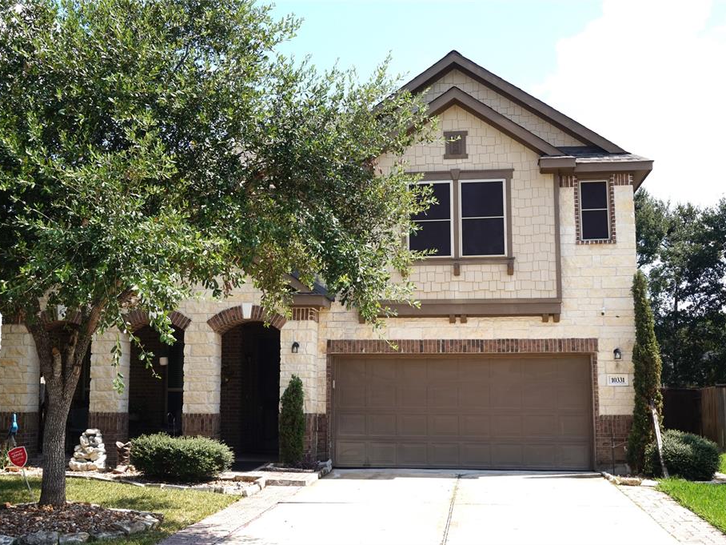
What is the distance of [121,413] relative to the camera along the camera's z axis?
16.5 metres

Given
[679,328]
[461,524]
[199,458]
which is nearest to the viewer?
[461,524]

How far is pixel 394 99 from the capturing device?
1175 centimetres

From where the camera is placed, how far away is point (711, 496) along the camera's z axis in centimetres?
1219

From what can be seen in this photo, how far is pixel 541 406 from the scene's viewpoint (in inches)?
656

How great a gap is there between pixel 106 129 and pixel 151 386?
35.8ft

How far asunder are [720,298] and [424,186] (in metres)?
21.5

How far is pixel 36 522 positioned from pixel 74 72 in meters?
5.41

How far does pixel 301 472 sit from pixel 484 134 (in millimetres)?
7806

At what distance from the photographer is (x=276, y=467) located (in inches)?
609

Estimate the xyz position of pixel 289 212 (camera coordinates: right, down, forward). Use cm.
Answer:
(-95, -78, 1051)

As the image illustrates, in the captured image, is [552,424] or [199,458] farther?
[552,424]

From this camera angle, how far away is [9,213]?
9249mm

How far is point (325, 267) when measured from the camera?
426 inches

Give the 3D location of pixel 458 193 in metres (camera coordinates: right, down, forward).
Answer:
(1.99, -1.65, 16.86)

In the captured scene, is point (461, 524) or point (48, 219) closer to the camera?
point (48, 219)

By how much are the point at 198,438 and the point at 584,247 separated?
27.9 ft

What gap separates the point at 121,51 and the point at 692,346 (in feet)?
95.2

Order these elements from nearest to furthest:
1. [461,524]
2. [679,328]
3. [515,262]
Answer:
[461,524] → [515,262] → [679,328]

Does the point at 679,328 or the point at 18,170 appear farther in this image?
the point at 679,328

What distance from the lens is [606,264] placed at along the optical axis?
16.5 metres

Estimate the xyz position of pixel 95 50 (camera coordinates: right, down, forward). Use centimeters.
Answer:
(-317, -264, 952)

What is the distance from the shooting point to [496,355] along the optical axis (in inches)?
663
